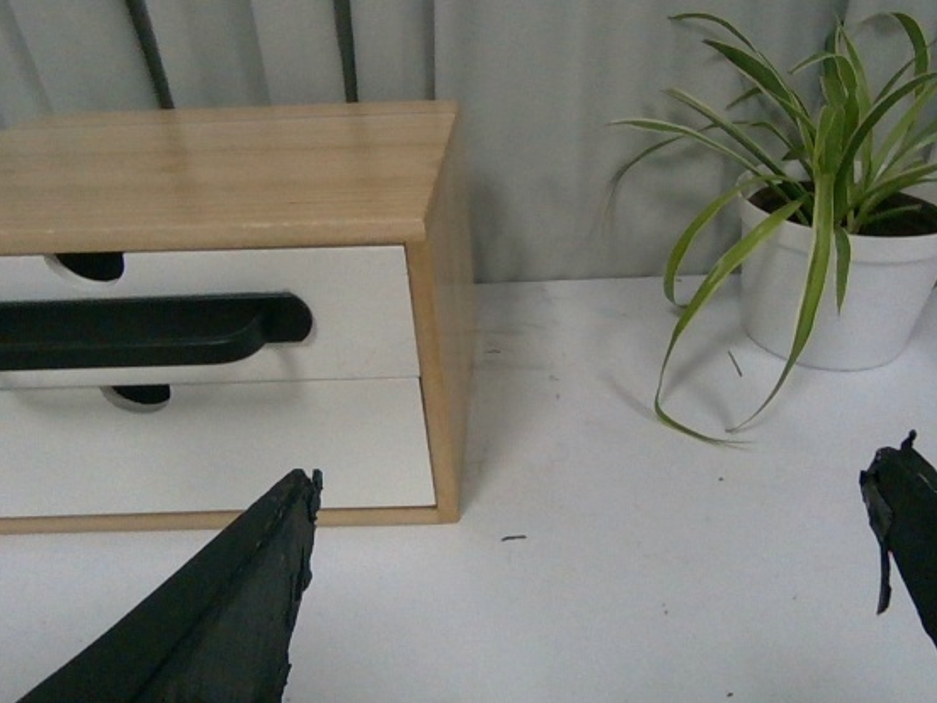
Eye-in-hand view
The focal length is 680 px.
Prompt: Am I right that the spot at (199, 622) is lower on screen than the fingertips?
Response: yes

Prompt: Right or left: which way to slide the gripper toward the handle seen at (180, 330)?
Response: left

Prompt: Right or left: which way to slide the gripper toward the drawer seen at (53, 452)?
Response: left

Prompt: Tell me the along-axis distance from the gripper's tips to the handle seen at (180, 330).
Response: 21.0 centimetres

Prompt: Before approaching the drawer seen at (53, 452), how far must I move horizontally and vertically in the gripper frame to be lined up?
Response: 28.4 centimetres left; 20.2 centimetres down

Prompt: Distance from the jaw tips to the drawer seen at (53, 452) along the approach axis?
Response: 23.4 centimetres

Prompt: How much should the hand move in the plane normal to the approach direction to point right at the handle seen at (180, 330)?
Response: 17.1 centimetres left; 10.1 centimetres down

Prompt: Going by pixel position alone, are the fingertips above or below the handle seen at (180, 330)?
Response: below

